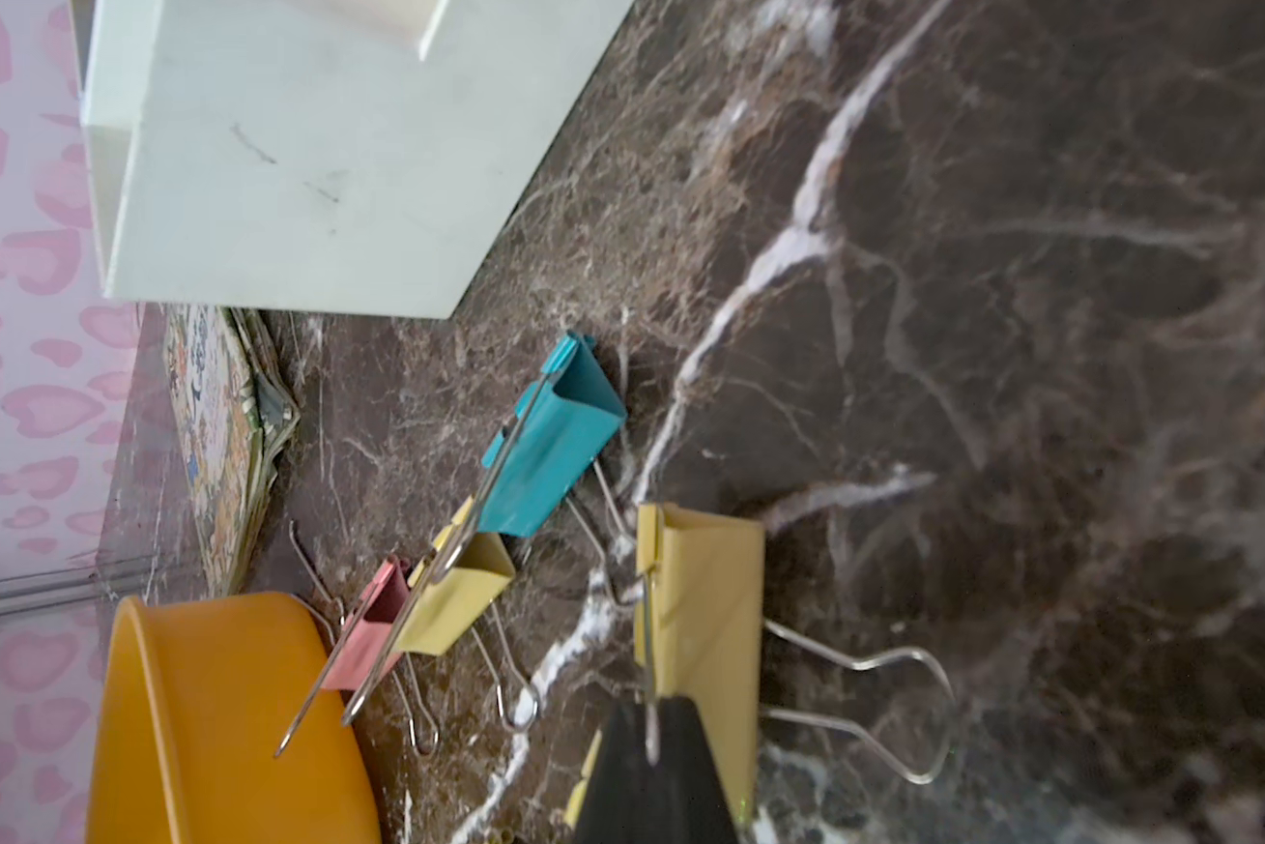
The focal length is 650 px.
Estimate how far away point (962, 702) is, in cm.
10.7
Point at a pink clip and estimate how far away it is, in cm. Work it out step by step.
Pixel: (355, 667)
Opposite edges: (342, 690), (398, 567)
Span in the image = √((398 − 342)² + (690 − 567)²) = 135 px
True span ≈ 5.0 cm
Distance from the camera = focal length × true span ÷ span in the image = 650 × 5.0 ÷ 135 = 24.1 cm
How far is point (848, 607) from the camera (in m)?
0.121
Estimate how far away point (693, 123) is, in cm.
14.7
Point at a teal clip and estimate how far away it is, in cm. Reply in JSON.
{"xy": [574, 422], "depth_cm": 15.1}
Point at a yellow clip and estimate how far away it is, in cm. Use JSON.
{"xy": [696, 550], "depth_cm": 11.6}
